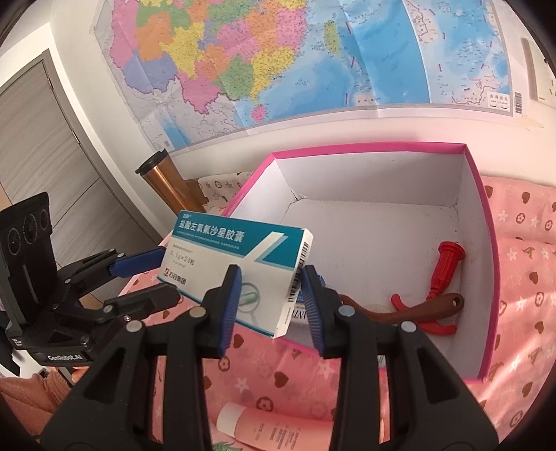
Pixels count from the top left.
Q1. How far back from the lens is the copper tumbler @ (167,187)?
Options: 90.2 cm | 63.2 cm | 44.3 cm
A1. 44.3 cm

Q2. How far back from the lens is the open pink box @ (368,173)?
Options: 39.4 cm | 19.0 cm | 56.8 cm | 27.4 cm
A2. 27.4 cm

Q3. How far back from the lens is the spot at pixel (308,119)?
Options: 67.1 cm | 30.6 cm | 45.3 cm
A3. 30.6 cm

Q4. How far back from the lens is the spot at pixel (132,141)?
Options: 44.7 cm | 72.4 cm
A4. 72.4 cm

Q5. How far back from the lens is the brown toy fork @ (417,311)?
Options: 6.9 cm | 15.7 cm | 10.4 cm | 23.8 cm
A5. 15.7 cm

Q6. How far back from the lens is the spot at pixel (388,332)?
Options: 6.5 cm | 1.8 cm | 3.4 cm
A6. 6.5 cm

